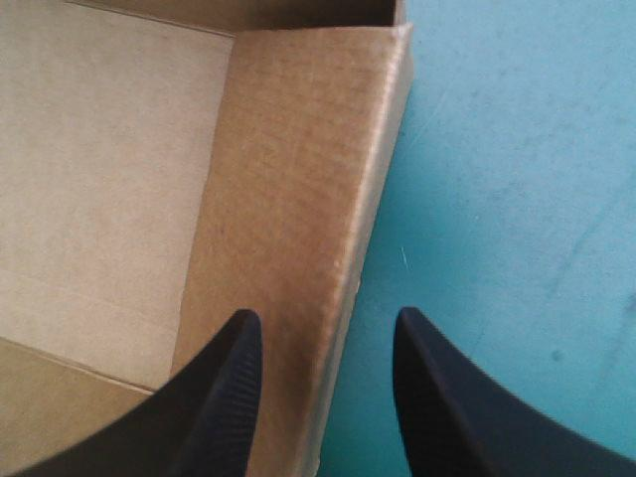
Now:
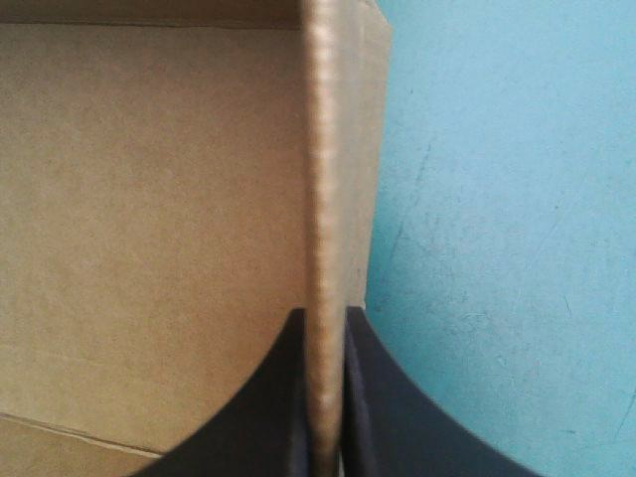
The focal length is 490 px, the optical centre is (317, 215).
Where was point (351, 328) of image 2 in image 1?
on the gripper
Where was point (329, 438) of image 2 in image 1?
moved
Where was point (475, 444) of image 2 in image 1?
on the gripper
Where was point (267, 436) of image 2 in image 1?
on the gripper
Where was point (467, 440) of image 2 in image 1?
on the gripper
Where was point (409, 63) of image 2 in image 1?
out of view
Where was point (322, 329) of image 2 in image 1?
moved
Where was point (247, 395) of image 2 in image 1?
on the gripper
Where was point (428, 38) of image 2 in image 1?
out of view
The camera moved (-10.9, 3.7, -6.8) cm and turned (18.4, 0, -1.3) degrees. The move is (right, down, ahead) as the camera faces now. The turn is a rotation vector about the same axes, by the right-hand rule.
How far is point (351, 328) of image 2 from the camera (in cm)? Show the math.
Same point in image 1: it moves with the camera, so can't triangulate
Estimated depth ≈ 10.5 cm
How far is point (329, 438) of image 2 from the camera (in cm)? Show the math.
Same point in image 1: it moved, so can't triangulate
Estimated depth ≈ 9.5 cm
